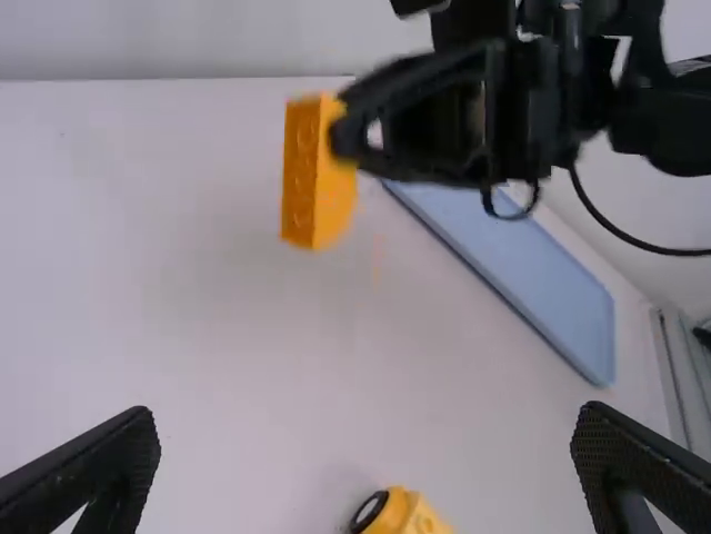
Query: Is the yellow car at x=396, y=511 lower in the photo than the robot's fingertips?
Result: yes
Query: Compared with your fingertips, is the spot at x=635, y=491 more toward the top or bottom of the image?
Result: bottom
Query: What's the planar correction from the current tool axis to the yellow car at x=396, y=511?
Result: right 1.6cm, down 13.8cm
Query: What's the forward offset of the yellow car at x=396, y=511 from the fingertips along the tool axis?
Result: 7.6cm
